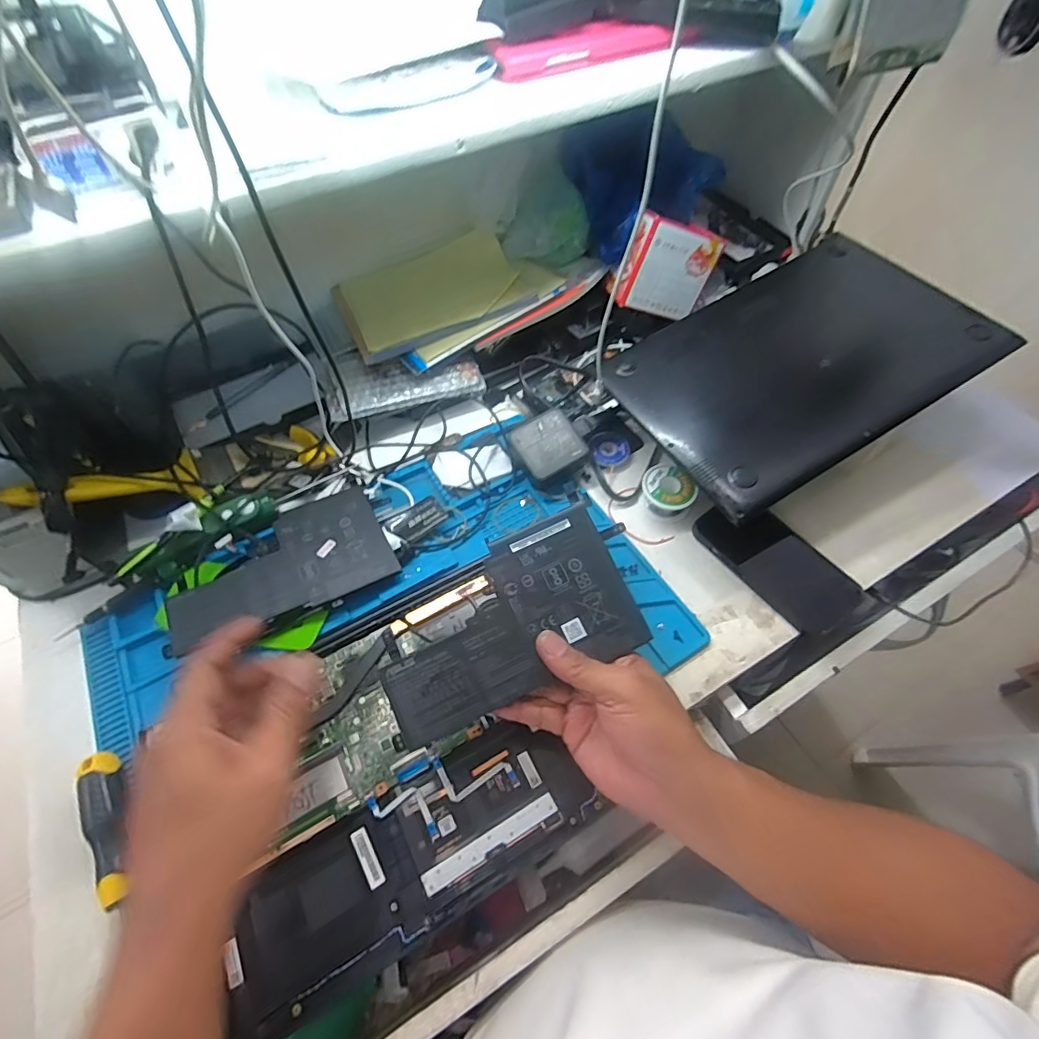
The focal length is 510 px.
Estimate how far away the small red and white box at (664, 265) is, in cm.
59.1
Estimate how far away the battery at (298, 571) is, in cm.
47.0
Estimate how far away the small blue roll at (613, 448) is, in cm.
56.6
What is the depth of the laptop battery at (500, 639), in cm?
37.5
